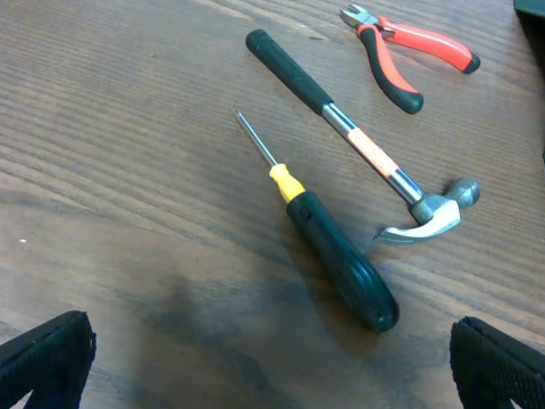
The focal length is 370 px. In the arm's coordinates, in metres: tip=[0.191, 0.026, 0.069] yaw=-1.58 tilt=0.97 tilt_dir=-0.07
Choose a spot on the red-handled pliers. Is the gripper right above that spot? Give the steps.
Red-handled pliers: pixel (376, 30)
Spot straight below the gripper: (253, 366)
Error right in the image ~ 0.081 m
Error up in the image ~ 0.226 m
Image right, in the arm's axes = (cos(yaw), sin(yaw)) = (cos(-1.58), sin(-1.58)) = (-0.009, -1.000)
Image up, in the arm's axes = (-sin(yaw), cos(yaw)) = (1.000, -0.009)
Move = error right * image right + error up * image up = 0.081 * (-0.009, -1.000) + 0.226 * (1.000, -0.009) = (0.225, -0.083) m
Target = tip + move = (0.191, 0.026) + (0.225, -0.083) = (0.416, -0.057) m
Length of the move = sqrt(0.225**2 + (-0.083)**2) = 0.240 m
Lined up (within 0.02 m)? 0.240 >= 0.02, so no
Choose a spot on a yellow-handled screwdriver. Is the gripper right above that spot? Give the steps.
Yellow-handled screwdriver: pixel (353, 274)
Spot straight below the gripper: (253, 366)
Error right in the image ~ 0.044 m
Error up in the image ~ 0.038 m
Image right, in the arm's axes = (cos(yaw), sin(yaw)) = (cos(-1.58), sin(-1.58)) = (-0.009, -1.000)
Image up, in the arm's axes = (-sin(yaw), cos(yaw)) = (1.000, -0.009)
Move = error right * image right + error up * image up = 0.044 * (-0.009, -1.000) + 0.038 * (1.000, -0.009) = (0.038, -0.044) m
Target = tip + move = (0.191, 0.026) + (0.038, -0.044) = (0.229, -0.018) m
Length of the move = sqrt(0.038**2 + (-0.044)**2) = 0.058 m
Lined up (within 0.02 m)? 0.058 >= 0.02, so no
